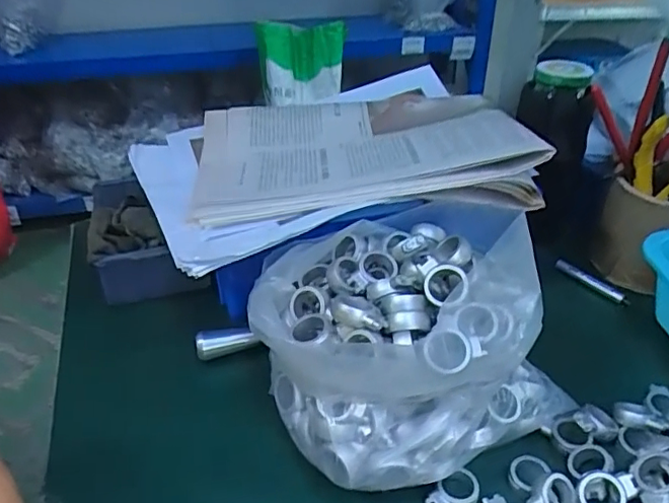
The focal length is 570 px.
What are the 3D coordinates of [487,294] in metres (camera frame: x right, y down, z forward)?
(0.088, 0.025, 0.328)

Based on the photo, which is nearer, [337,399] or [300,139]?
[337,399]

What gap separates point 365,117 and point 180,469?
1.120 ft

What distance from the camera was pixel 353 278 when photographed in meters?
0.352

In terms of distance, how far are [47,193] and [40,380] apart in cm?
105.9

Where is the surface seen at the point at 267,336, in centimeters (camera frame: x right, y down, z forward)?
(-4.0, 5.0, 33.3)

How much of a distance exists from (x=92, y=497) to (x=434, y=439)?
8.40 inches

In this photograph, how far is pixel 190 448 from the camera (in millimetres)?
390

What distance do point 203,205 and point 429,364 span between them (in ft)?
0.749

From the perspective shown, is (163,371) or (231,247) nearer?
(231,247)

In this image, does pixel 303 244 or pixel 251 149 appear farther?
pixel 251 149

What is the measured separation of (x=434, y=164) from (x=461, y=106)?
0.442 ft

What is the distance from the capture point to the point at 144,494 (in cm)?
35.8

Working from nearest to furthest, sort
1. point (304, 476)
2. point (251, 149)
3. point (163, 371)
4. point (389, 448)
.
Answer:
point (389, 448) → point (304, 476) → point (163, 371) → point (251, 149)

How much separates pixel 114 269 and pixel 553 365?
1.275 feet

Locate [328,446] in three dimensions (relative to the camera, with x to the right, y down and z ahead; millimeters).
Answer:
(-3, 111, 322)

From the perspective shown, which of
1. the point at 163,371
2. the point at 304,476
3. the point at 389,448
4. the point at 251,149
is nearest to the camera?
the point at 389,448

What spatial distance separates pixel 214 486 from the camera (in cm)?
36.4

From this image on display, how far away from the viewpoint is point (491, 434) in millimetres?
352

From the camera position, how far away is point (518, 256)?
336 millimetres

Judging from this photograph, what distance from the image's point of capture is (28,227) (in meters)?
2.236

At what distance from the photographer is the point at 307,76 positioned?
149.5cm

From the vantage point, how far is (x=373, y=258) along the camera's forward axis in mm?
372
